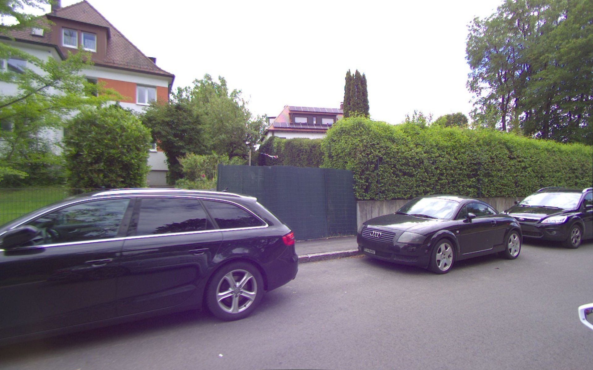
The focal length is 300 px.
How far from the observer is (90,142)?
6261 mm

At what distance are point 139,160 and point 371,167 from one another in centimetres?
649

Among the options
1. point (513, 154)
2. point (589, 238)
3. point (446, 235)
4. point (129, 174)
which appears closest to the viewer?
point (446, 235)

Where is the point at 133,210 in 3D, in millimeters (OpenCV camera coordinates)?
(-1699, 228, 3130)

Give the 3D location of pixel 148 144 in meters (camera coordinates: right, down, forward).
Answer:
(-3.78, -1.03, 7.64)

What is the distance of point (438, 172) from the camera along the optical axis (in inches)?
427

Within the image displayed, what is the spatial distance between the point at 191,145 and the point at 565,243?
53.7 feet

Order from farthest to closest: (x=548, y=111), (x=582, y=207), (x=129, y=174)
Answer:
(x=548, y=111) → (x=582, y=207) → (x=129, y=174)

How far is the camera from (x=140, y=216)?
3.22 m

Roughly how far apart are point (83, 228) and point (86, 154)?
290 cm

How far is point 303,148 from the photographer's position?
41.8 ft

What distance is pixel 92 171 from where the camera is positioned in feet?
20.5

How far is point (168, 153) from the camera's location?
633 inches

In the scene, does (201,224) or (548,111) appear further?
(548,111)

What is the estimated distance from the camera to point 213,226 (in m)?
3.38

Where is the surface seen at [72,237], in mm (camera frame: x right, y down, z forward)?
(-2911, 619, 3904)

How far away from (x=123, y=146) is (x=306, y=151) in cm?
703

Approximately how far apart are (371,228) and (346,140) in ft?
12.8

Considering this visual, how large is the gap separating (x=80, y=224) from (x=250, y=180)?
3710 mm

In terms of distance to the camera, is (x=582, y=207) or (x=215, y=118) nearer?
(x=582, y=207)

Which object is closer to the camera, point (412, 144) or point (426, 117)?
point (412, 144)

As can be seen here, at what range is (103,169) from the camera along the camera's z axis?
21.0 ft

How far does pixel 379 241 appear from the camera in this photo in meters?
5.64
